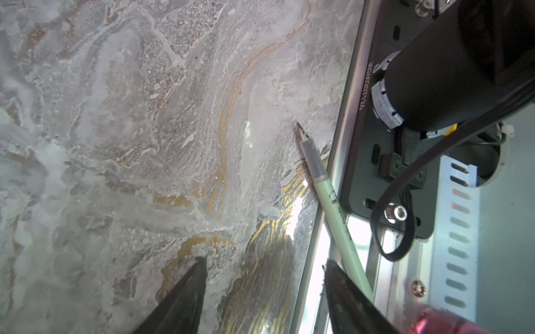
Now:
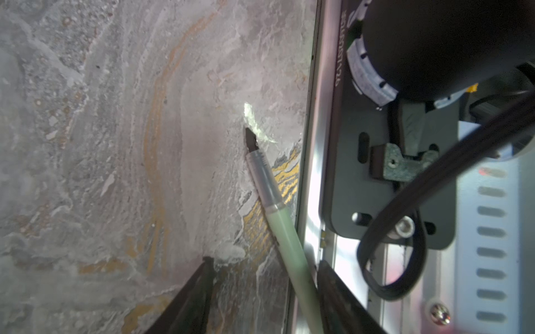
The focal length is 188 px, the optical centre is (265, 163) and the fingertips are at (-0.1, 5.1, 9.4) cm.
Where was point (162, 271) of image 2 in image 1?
[217, 214]
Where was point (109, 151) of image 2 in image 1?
[194, 117]
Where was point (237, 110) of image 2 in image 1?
[289, 110]
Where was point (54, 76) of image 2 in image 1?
[164, 56]
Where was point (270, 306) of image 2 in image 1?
[293, 259]
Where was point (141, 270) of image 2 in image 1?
[201, 209]
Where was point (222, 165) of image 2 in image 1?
[273, 146]
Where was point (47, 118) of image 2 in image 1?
[153, 83]
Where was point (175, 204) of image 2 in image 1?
[234, 166]
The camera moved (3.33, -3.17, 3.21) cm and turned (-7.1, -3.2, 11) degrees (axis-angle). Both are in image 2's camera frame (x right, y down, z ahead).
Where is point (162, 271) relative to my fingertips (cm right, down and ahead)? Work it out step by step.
Match in image 1: (217, 214)
Lens distortion: small
Without the rotation = (217, 214) rotated by (7.1, 3.2, -11) degrees = (237, 196)
Shift in x = 237 − 162 = 75 px
Pixels from centre = 237 − 265 = -28 px
Depth = (focal length × move right − pixels from centre × move ahead) / shift = (188 × 3.33 − (-28) × 3.21) / 75 = (626.04 − (-89.88)) / 75 = 715.92 / 75 = 9.5 cm
Right of the camera ≈ -5.2 cm
Down from the camera ≈ 5.1 cm
Offset = (right, down, depth) − fingertips = (-5.2, 5.1, 9.5) − (-0.1, 5.1, 9.4) = (-5.1, 0.0, 0.1) cm
Would the fingertips close on that exact spot? no
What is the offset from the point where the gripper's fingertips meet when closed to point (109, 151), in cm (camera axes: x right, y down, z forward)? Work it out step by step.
Match in image 1: (194, 117)
Lens distortion: small
Without the rotation = (194, 117) rotated by (7.1, 3.2, -11) degrees = (194, 107)
Shift in x = 194 − 109 = 85 px
Pixels from centre = 194 − 265 = -71 px
Depth = (focal length × move right − pixels from centre × move ahead) / shift = (188 × 3.33 − (-71) × 3.21) / 85 = (626.04 − (-227.91)) / 85 = 853.95 / 85 = 10.0 cm
Right of the camera = (x − centre x) × depth / focal length = (109 − 265) × 10.0 / 188 = -8.3 cm
Down from the camera = (y − centre y) × depth / focal length = (151 − 163) × 10.0 / 188 = -0.6 cm
Offset = (right, down, depth) − fingertips = (-8.3, -0.6, 10.0) − (-0.1, 5.1, 9.4) = (-8.2, -5.7, 0.6) cm
Would the fingertips close on that exact spot? no
